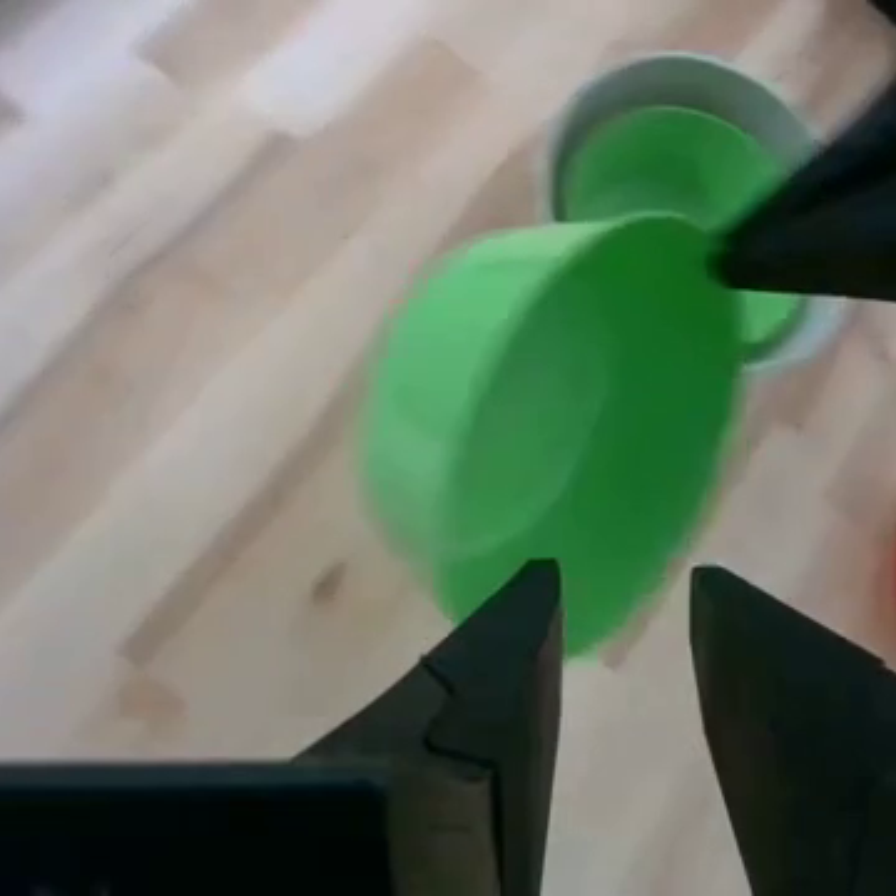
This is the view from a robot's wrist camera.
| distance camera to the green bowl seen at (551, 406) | 24.1 cm |
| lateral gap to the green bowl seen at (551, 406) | 1.2 cm to the left |
